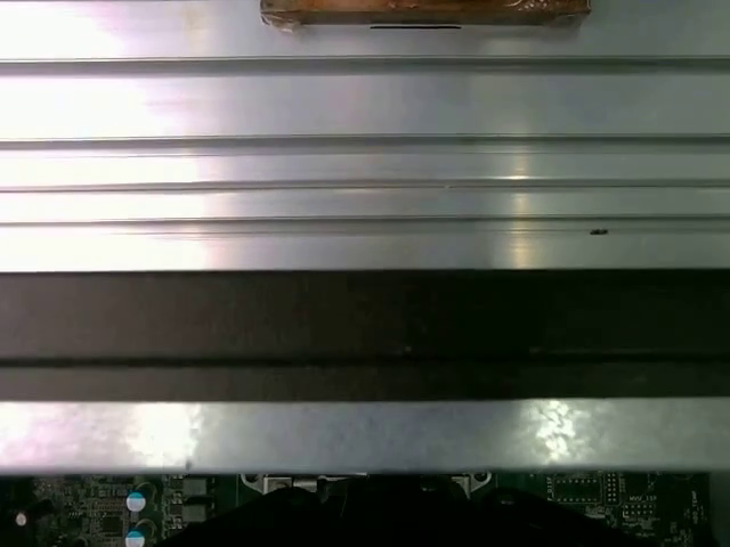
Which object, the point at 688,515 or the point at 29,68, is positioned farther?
the point at 29,68

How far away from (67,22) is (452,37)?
0.19m

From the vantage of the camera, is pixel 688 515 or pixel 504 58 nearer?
pixel 688 515

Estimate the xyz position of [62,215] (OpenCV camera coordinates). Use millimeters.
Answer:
(-147, -30, 219)

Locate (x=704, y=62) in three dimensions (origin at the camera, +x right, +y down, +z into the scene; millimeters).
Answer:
(169, -107, 222)

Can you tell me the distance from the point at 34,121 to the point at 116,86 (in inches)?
1.70

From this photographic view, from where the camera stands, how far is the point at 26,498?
18.5cm

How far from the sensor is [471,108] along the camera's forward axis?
0.22 metres

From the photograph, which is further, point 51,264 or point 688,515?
point 51,264

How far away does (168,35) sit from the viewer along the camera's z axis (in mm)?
221

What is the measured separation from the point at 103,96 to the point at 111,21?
0.124 feet

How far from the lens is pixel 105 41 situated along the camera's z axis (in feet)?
0.72

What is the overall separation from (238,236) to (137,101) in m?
0.08

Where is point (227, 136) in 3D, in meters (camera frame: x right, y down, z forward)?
(-0.066, -0.069, 0.220)

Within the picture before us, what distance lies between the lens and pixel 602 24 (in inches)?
8.73

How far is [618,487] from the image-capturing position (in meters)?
0.19

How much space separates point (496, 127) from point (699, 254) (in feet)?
0.39

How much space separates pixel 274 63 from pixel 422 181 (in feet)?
0.31

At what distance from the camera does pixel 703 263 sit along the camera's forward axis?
0.22 meters

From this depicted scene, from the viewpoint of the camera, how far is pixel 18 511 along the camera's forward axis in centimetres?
18.3

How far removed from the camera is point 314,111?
0.725ft
